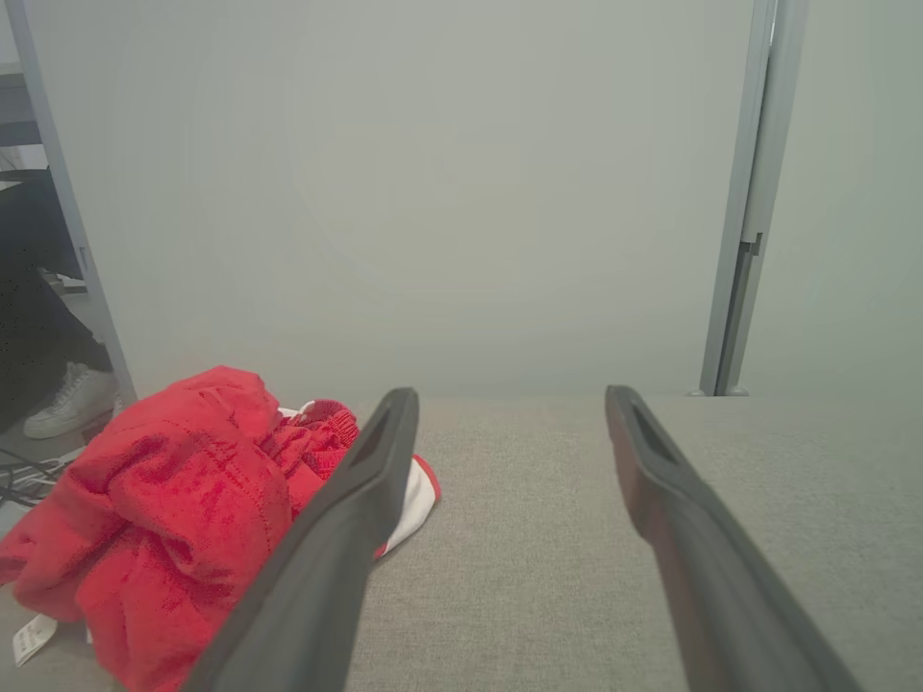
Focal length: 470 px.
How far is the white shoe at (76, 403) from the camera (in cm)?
119.0
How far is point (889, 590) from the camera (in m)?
0.252
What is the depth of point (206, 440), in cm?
22.4
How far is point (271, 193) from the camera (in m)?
0.665
